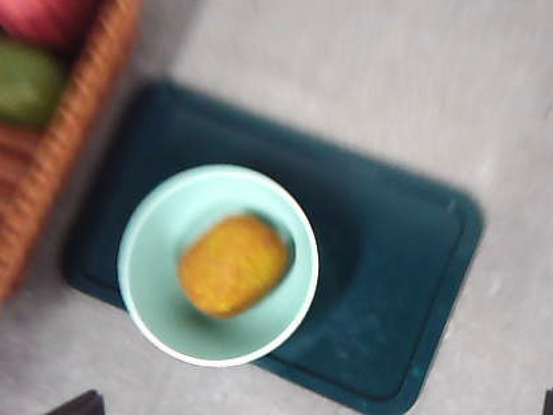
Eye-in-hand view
The dark rectangular tray located at (405, 267) would end up on which side, left or right, if the picture were turned through 180°?
=> left
Which vertical edge of the picture, left or right, is furthest from the mint-green bowl located at (150, 296)?
=> right
